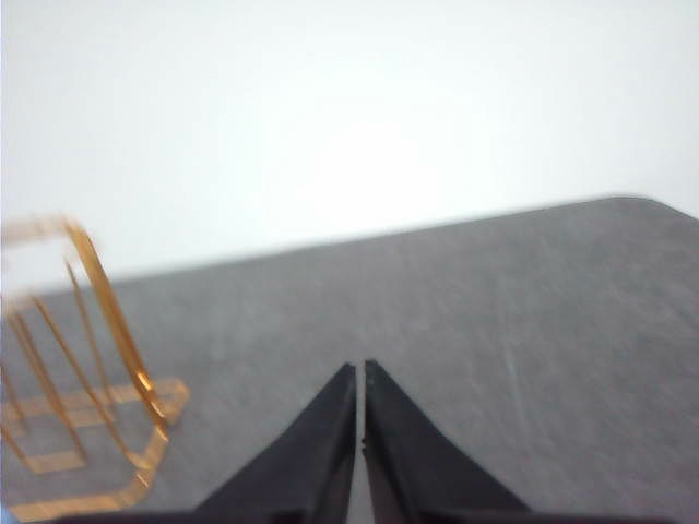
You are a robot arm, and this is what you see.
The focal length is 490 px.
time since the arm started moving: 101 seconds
- What depth would a depth sensor at the camera report for the rack at column 87, row 382 in centimeters?
- Roughly 47.7 cm from the viewpoint.
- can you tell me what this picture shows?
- a black gripper in front of a dark grey surface, with a gold-orange wire or bar frame on the left and a plain white background behind.
- i need the depth for the surface at column 271, row 92
Use centimeters.
- 65.8 cm.
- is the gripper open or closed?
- it looks closed, or very nearly so.
- Estimate the camera's range to the surface at column 341, row 311. Use centimeters.
- Around 52.4 cm.
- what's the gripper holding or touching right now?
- nothing that i can see
- Which is nearer in depth, the surface at column 386, row 453 or the surface at column 451, row 211?
- Going with the surface at column 386, row 453.
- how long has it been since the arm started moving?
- it's been 101 seconds.
